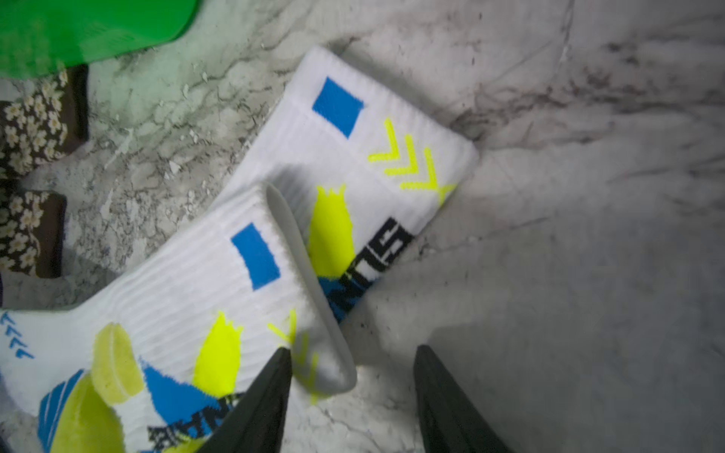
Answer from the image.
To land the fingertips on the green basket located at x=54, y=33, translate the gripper 19.0 cm to the left, 11.4 cm up and 12.6 cm forward.
